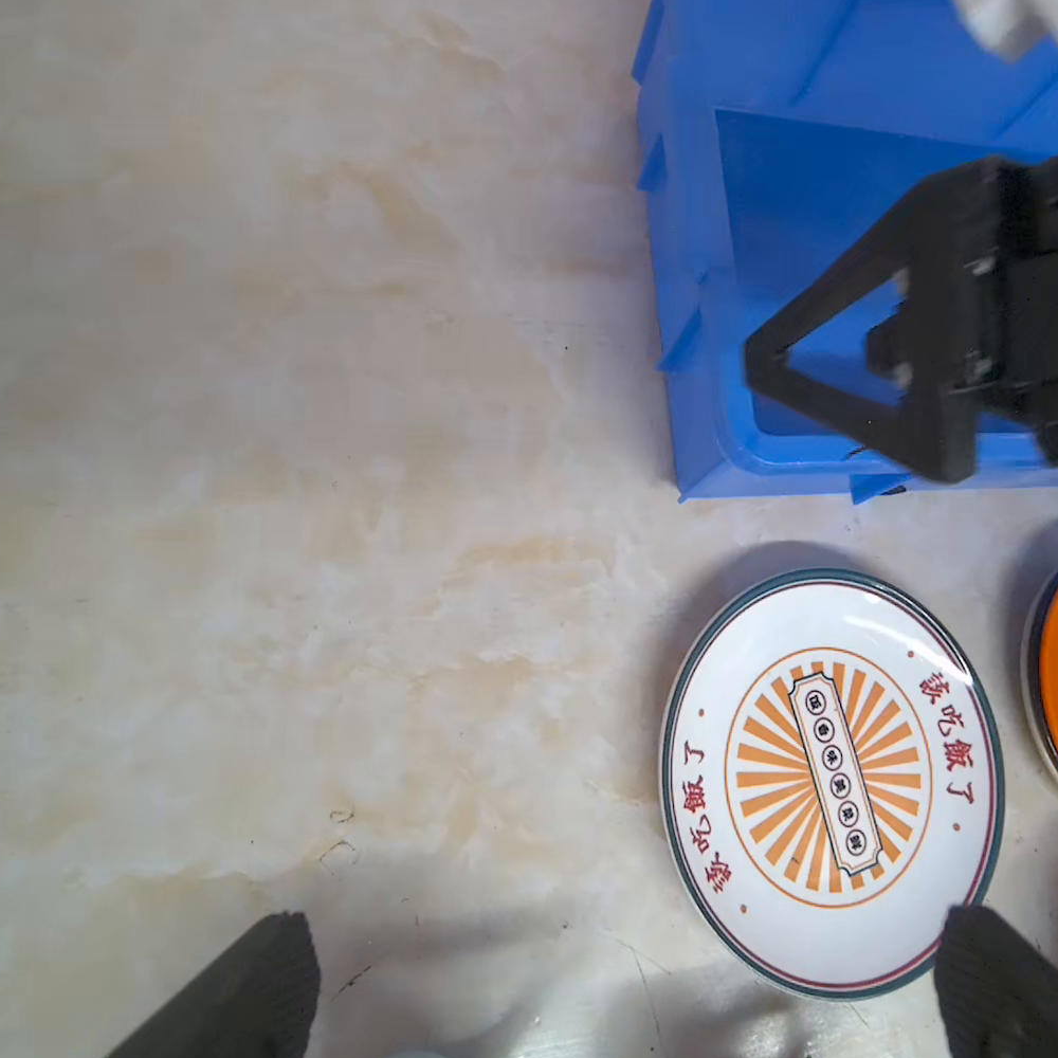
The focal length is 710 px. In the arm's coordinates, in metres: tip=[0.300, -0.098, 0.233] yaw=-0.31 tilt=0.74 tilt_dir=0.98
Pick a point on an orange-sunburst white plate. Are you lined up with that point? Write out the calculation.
Orange-sunburst white plate: at (832, 763)
Spot straight below the gripper: (483, 809)
Offset right in the image ≈ 0.171 m
Offset up in the image ≈ 0.015 m
Image right, in the arm's axes = (cos(yaw), sin(yaw)) = (cos(-0.31), sin(-0.31)) = (0.952, -0.305)
Image up, in the arm's axes = (-sin(yaw), cos(yaw)) = (0.305, 0.952)
Move = offset right · image right + offset up · image up = 0.171 · (0.952, -0.305) + 0.015 · (0.305, 0.952) = (0.167, -0.038) m
New position = tip + move = (0.300, -0.098) + (0.167, -0.038) = (0.467, -0.136) m
Length of the move = √(0.167² + (-0.038)²) = 0.171 m
Lined up (within 0.02 m)? 0.171 ≥ 0.02, so no
